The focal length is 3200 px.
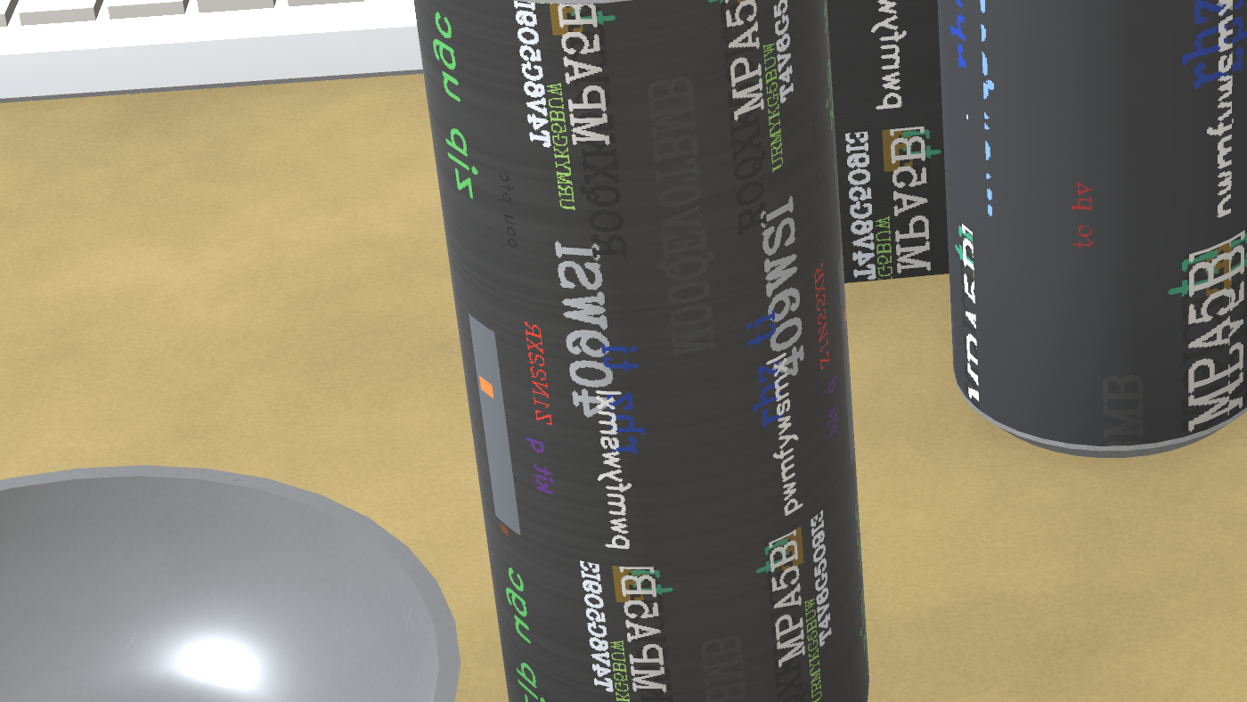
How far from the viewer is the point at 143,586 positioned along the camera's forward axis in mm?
491

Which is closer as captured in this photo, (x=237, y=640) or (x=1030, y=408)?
(x=237, y=640)

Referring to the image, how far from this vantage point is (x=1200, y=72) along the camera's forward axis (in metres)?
0.486

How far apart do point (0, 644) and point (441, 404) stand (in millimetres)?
100

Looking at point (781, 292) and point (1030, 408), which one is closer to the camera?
point (781, 292)

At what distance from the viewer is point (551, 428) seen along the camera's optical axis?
1.386 feet

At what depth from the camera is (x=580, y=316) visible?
1.348ft

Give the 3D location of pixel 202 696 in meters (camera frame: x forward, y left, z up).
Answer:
(0.482, 0.063, -0.052)

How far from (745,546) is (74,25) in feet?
0.958

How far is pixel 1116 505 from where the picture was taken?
1.682ft

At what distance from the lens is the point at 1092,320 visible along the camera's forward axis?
507 mm

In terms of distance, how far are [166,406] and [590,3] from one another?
0.660 ft

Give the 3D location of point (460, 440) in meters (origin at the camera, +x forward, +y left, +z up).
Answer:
(0.547, 0.028, -0.015)

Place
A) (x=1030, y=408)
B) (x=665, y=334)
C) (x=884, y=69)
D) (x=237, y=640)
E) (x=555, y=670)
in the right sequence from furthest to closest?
(x=884, y=69) → (x=1030, y=408) → (x=237, y=640) → (x=555, y=670) → (x=665, y=334)

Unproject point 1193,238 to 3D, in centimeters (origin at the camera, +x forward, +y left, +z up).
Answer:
(50.0, -8.9, 1.8)

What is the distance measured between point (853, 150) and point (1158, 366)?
80mm

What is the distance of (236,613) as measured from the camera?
486 mm

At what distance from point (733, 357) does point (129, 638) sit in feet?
0.407

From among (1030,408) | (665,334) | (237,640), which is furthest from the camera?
(1030,408)

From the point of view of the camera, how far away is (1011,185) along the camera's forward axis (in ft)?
1.644

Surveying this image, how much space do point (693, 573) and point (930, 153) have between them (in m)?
0.158

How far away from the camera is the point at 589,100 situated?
1.292 feet

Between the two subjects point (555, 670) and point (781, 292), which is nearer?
point (781, 292)
